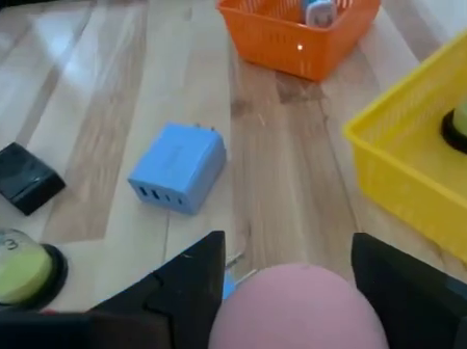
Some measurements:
If the camera pans right, does the black block at (20, 176) leave the frame later or earlier than whatever is at the centre right now?
A) earlier
B) later
-> A) earlier
Measured horizontally, which side edge of the photo is a longer distance from the black block at (20, 176): right or left?
A) right
B) left
-> A) right
